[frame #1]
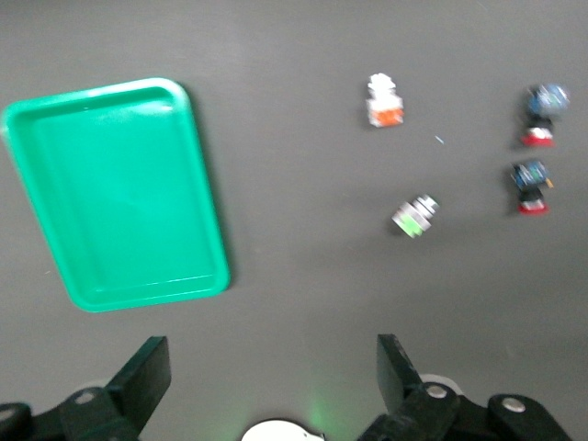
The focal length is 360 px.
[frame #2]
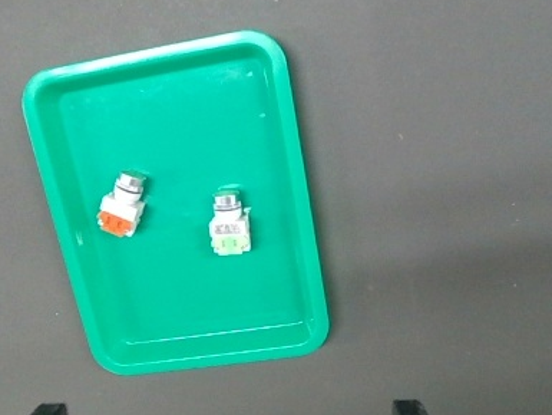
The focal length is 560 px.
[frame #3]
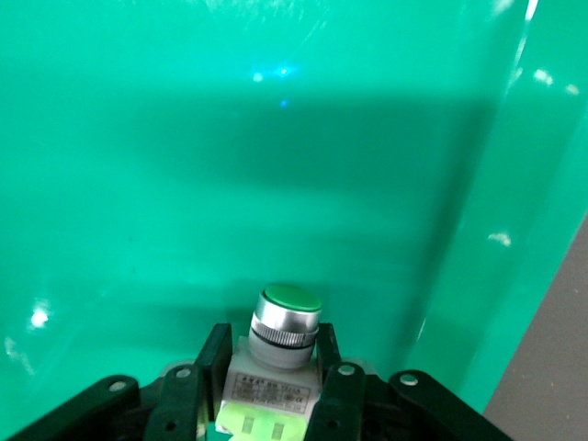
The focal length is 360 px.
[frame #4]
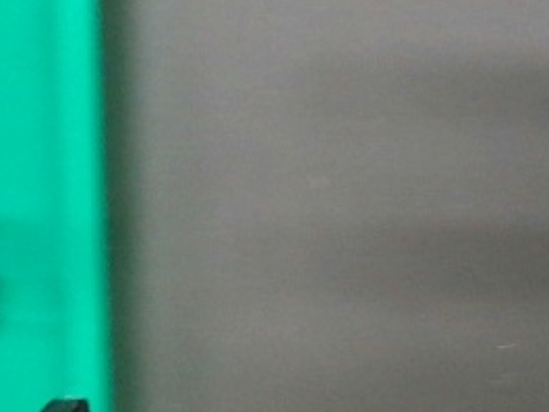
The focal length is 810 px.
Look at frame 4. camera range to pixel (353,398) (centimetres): 43.2
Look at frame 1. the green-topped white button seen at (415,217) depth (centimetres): 52.9
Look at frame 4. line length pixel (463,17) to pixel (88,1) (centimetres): 16.4
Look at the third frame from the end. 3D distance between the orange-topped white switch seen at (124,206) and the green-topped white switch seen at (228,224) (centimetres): 10.8
